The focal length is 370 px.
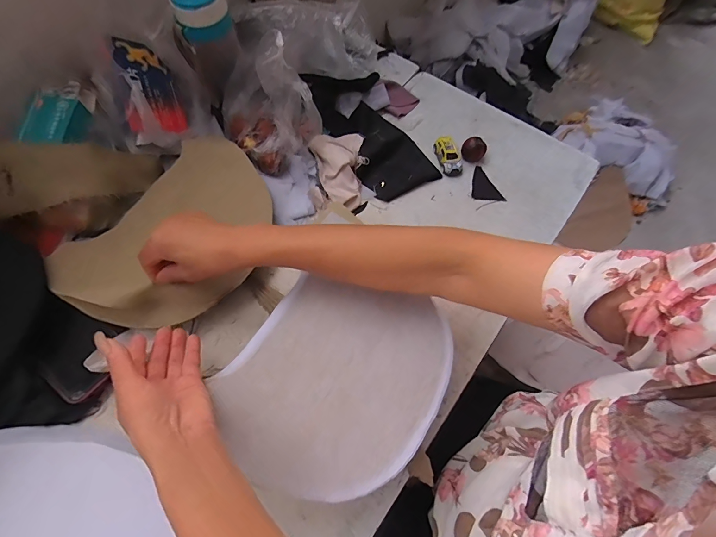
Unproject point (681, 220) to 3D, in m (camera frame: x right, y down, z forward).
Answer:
(0.895, -0.133, 1.017)

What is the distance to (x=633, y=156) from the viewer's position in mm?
957

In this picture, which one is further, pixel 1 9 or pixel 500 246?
pixel 1 9

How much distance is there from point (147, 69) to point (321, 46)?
0.250m

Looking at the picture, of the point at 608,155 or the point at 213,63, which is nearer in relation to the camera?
the point at 213,63

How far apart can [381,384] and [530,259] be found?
0.177m

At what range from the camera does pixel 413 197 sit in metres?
0.534

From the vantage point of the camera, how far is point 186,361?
1.177 feet

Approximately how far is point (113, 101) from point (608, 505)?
0.668m

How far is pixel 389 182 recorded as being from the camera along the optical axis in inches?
21.24

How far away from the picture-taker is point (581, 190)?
0.540 meters

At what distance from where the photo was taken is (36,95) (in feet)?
1.510

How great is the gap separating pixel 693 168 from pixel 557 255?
115.8 cm

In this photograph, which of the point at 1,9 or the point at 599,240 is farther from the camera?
the point at 599,240

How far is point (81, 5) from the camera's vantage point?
53.4 centimetres

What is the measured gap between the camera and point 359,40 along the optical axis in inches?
25.22

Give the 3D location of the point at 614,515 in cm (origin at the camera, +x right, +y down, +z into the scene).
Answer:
(15.0, 14.4, 21.5)

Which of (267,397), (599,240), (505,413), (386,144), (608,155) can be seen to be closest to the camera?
(267,397)

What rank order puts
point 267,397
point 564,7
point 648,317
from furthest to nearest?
point 564,7 → point 267,397 → point 648,317

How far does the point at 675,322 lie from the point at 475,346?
0.841 feet

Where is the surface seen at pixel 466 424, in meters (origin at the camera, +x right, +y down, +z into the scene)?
(0.152, 0.219, 0.514)

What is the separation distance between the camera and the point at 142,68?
51.6 centimetres

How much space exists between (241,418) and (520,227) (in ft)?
1.417
